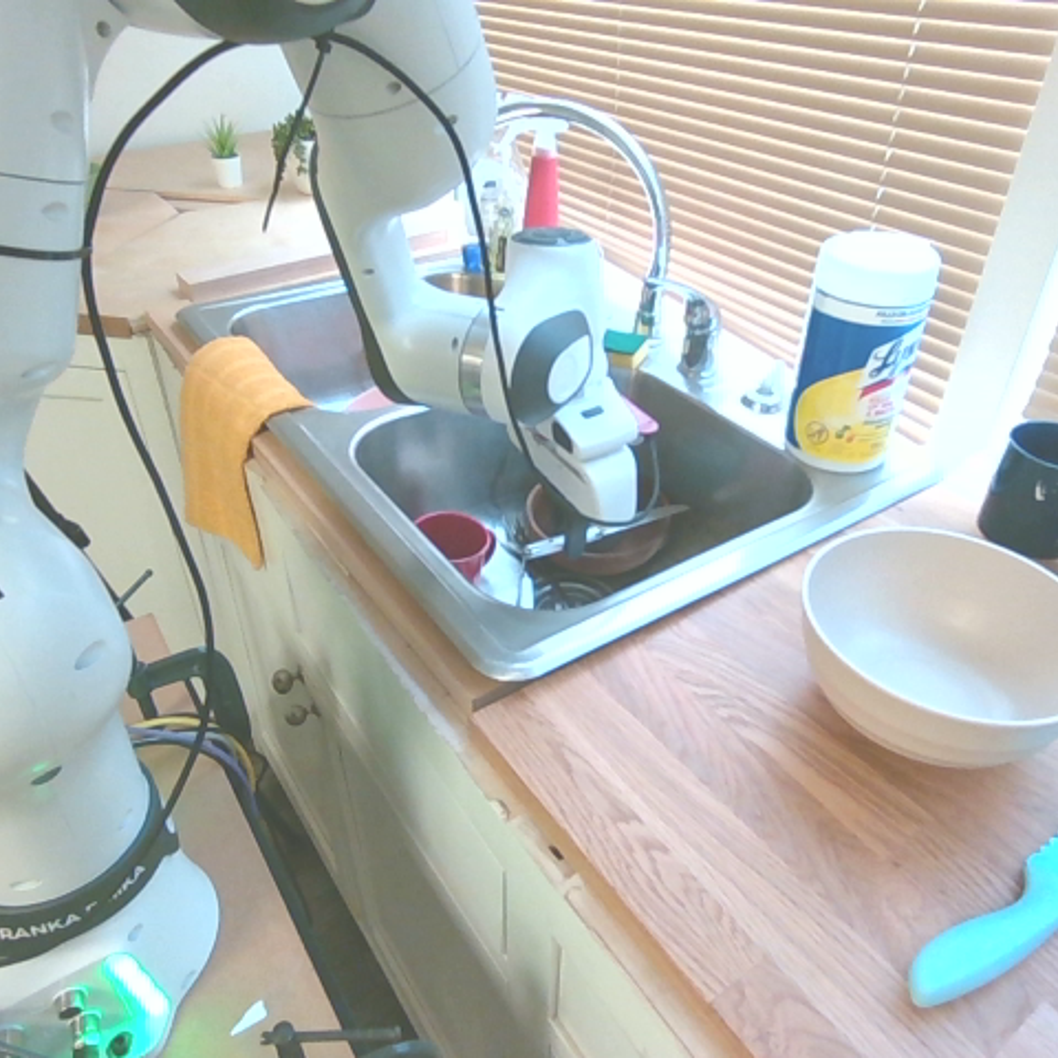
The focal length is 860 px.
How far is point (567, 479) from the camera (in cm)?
82.1
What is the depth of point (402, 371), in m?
0.698
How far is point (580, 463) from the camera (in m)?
0.759
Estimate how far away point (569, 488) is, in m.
0.824
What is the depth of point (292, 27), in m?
0.342
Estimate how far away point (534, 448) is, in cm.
87.3
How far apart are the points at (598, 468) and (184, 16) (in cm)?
48.1
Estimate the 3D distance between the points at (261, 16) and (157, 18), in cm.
6.8
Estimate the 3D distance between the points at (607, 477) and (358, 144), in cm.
36.4
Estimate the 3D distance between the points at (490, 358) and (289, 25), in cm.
32.9
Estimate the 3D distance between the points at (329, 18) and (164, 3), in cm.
6.5
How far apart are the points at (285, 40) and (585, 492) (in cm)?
44.9
